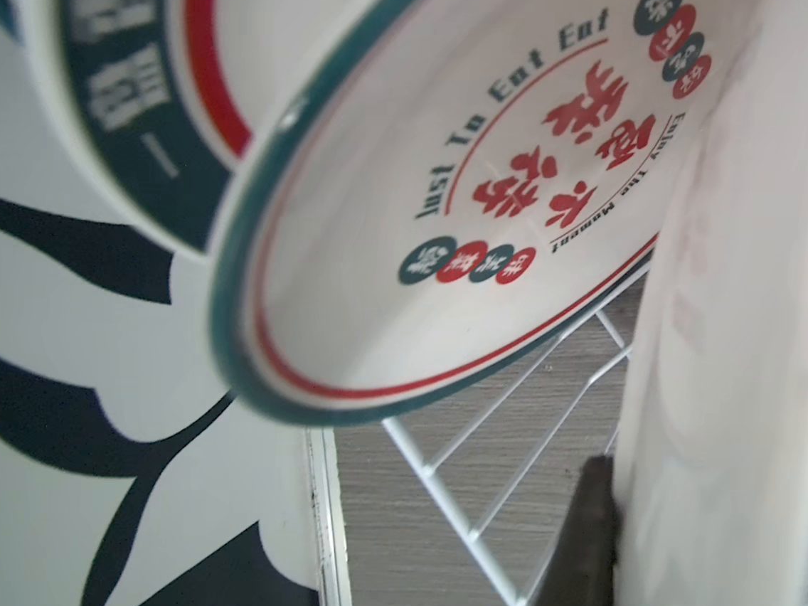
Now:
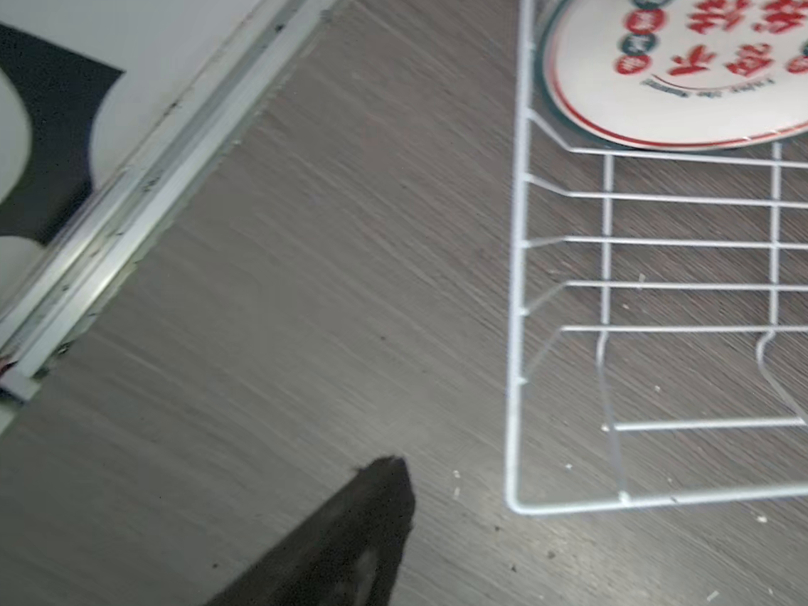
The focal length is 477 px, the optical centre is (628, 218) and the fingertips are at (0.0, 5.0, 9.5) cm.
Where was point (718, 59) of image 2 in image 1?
[592, 177]
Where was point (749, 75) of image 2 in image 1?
[647, 141]
